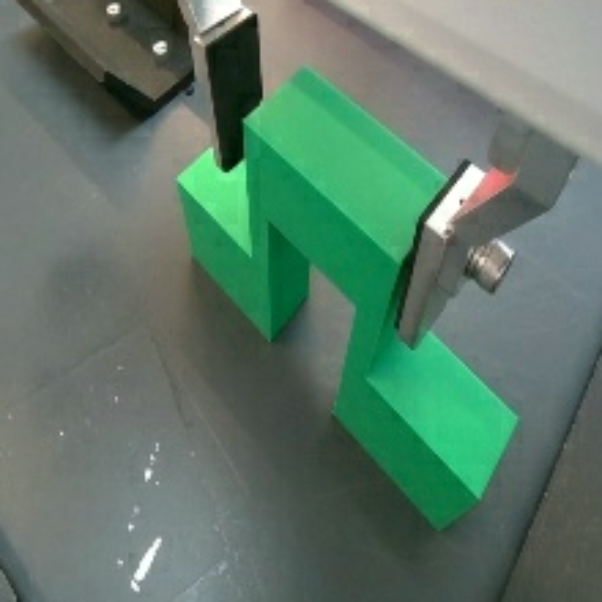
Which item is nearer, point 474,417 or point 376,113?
point 474,417

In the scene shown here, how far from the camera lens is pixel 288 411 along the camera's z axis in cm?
20.2

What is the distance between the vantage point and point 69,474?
0.608 ft

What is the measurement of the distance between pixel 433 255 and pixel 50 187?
23.6 cm

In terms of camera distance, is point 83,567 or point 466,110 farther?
point 466,110

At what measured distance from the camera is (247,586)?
0.560ft

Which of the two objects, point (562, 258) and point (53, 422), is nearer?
point (53, 422)

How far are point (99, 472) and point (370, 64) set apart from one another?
263mm

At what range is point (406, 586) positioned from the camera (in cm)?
17.3

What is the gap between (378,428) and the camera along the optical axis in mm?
173

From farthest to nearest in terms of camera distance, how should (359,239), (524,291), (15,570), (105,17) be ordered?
(105,17)
(524,291)
(15,570)
(359,239)

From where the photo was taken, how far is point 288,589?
0.171m

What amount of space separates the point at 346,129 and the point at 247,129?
0.102 ft

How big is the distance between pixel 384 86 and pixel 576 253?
0.481 feet

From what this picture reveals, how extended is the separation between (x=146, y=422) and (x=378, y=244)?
0.134 metres

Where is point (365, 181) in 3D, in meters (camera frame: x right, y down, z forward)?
(0.019, -0.026, 0.126)

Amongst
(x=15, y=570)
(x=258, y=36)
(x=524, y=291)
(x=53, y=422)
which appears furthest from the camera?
(x=524, y=291)

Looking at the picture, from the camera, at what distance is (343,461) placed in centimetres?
19.3

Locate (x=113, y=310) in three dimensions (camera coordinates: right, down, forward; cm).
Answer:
(-9.7, 0.4, 22.0)

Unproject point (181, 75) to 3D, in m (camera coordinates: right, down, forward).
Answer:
(-0.080, -0.114, 0.287)

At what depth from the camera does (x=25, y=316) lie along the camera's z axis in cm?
21.6

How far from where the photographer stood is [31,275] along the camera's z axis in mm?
226

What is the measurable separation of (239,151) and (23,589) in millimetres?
156
